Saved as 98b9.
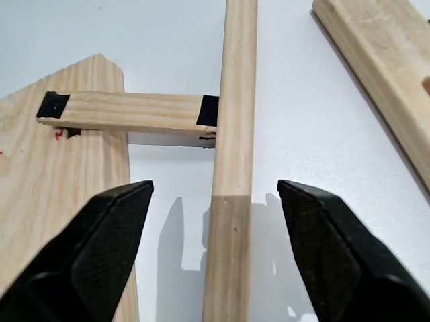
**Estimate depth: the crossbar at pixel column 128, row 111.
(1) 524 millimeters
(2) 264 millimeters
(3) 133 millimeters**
(3) 133 millimeters

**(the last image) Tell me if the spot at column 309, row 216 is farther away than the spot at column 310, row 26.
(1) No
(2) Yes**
(1) No

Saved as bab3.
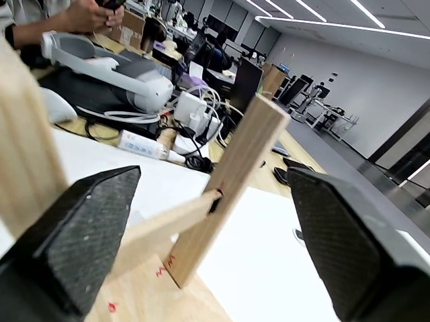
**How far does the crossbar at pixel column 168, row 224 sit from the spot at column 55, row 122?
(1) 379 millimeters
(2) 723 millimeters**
(1) 379 millimeters

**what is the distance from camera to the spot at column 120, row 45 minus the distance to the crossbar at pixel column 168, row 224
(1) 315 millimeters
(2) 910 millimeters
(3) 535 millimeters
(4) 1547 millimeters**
(2) 910 millimeters

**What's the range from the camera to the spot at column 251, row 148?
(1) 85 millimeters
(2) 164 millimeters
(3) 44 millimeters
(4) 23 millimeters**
(2) 164 millimeters

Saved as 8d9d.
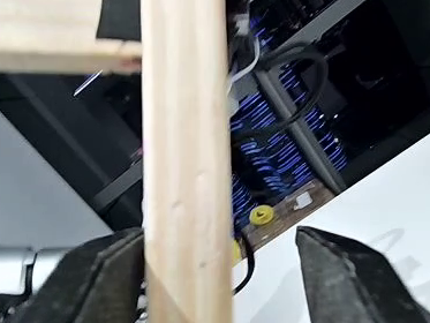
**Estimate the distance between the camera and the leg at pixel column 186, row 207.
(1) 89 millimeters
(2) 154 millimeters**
(1) 89 millimeters

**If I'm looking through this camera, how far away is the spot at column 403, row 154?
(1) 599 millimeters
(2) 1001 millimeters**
(1) 599 millimeters

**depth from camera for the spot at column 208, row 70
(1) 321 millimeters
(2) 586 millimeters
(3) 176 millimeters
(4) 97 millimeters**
(4) 97 millimeters

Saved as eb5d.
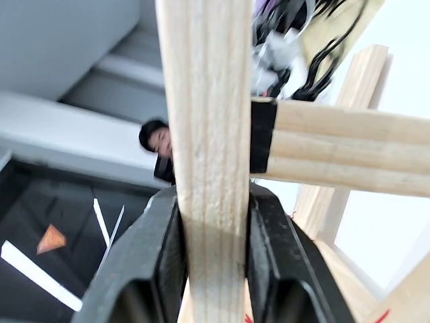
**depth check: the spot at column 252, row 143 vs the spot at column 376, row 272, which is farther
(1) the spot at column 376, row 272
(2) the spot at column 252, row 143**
(1) the spot at column 376, row 272

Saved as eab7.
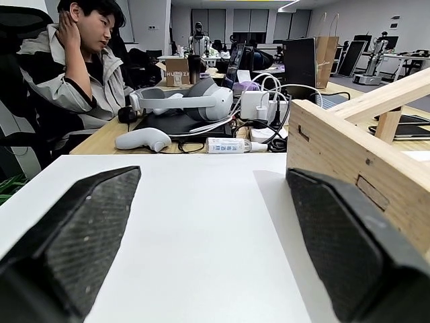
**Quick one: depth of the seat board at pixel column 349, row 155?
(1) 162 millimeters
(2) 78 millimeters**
(1) 162 millimeters

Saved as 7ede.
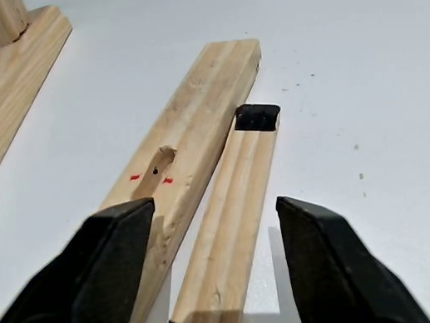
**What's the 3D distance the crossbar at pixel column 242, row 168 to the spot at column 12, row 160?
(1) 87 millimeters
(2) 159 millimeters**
(2) 159 millimeters

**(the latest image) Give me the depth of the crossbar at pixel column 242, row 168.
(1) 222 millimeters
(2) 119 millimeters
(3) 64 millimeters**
(2) 119 millimeters

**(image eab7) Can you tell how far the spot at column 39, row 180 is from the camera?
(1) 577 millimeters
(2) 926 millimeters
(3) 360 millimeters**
(3) 360 millimeters

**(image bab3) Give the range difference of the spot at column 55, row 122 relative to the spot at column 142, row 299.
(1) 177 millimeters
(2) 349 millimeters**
(1) 177 millimeters

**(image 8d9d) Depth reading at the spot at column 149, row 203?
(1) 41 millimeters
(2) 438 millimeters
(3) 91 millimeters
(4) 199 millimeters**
(3) 91 millimeters

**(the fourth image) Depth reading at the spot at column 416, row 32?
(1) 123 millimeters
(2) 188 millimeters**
(2) 188 millimeters

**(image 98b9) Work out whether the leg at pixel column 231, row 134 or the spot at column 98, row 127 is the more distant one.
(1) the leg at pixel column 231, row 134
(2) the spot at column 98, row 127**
(2) the spot at column 98, row 127

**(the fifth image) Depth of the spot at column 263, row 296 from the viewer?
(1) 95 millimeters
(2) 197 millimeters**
(2) 197 millimeters

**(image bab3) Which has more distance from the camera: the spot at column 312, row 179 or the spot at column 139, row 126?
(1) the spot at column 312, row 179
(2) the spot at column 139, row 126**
(2) the spot at column 139, row 126

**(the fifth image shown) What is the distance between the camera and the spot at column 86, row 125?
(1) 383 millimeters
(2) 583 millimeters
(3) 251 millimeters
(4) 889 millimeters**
(4) 889 millimeters

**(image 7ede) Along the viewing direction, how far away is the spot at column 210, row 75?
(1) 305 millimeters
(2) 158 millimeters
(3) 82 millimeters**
(2) 158 millimeters

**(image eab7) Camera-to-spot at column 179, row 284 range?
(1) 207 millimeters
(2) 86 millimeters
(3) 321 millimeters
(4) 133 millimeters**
(1) 207 millimeters

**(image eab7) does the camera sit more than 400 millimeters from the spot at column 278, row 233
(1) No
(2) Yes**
(1) No

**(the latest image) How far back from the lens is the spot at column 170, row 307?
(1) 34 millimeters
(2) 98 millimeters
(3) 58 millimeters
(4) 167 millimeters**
(2) 98 millimeters

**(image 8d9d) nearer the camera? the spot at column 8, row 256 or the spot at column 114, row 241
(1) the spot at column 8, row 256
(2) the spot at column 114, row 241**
(2) the spot at column 114, row 241

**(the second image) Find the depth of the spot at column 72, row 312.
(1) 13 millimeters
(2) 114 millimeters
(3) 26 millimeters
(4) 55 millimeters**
(4) 55 millimeters

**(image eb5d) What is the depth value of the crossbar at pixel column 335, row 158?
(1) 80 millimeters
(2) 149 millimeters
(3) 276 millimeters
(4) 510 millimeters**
(1) 80 millimeters

